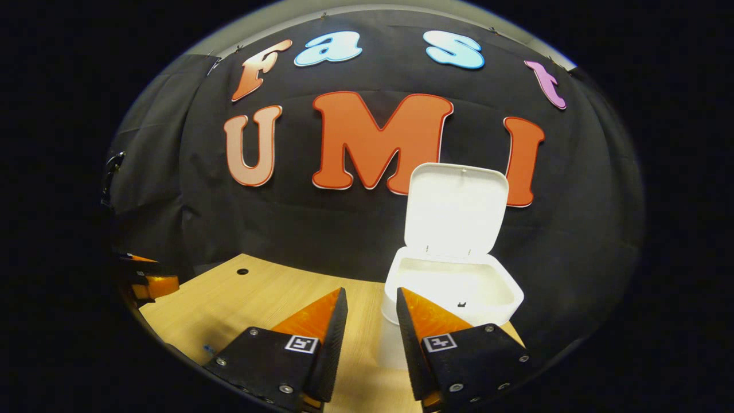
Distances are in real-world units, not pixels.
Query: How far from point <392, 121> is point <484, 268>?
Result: 407 mm
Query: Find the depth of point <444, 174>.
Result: 287 mm
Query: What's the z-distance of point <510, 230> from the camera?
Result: 425 mm
